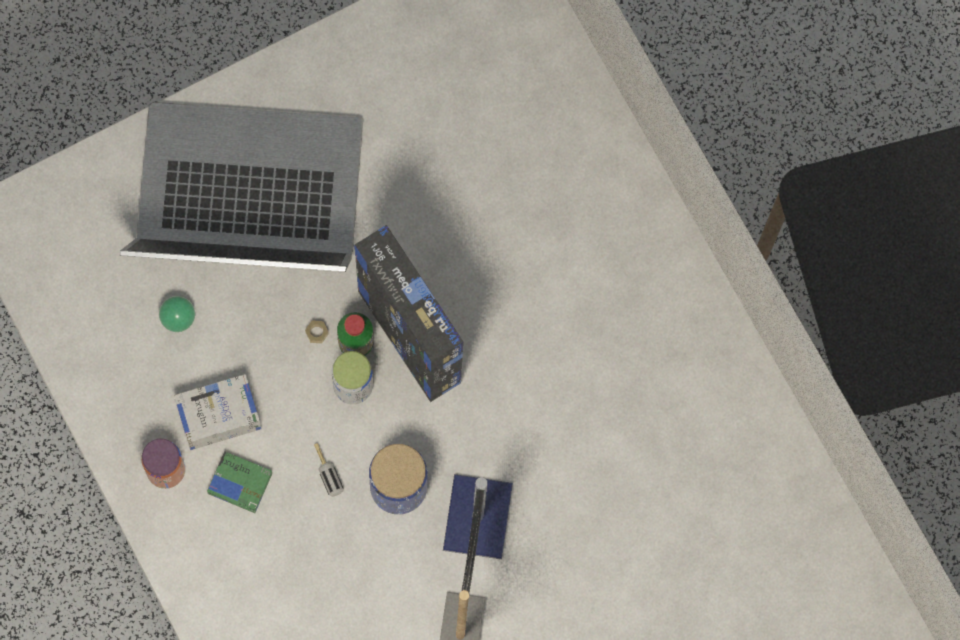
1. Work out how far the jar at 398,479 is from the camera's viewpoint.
4.75 m.
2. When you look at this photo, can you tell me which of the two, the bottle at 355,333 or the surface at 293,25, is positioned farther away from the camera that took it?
The surface at 293,25.
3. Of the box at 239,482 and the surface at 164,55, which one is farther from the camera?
The surface at 164,55.
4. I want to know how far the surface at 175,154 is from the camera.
5.00 m.
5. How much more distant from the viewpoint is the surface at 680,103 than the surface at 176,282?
0.88 m.
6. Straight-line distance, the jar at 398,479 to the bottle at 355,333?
0.24 m.
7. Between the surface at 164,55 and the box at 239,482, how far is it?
1.25 m.
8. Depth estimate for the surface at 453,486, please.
4.88 m.
